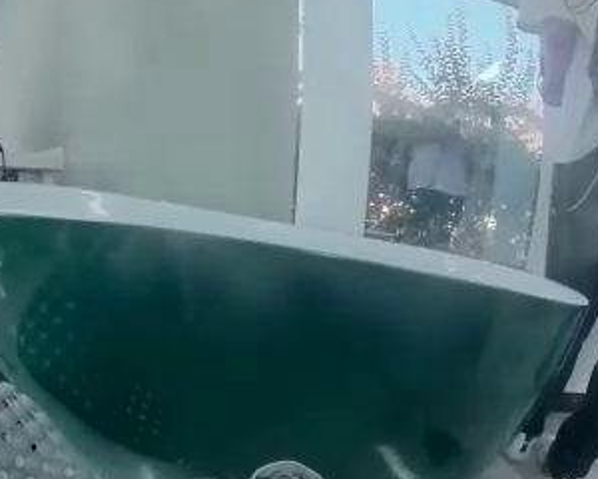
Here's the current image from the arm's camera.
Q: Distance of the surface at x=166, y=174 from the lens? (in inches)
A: The surface at x=166, y=174 sits about 40.4 inches away.
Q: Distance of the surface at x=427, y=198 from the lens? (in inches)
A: The surface at x=427, y=198 sits about 47.2 inches away.
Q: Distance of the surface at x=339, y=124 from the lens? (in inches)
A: The surface at x=339, y=124 sits about 34.8 inches away.
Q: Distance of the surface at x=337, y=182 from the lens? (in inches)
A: The surface at x=337, y=182 sits about 35.3 inches away.
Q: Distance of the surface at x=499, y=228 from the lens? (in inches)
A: The surface at x=499, y=228 sits about 47.8 inches away.
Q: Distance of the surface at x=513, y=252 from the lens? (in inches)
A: The surface at x=513, y=252 sits about 48.1 inches away.
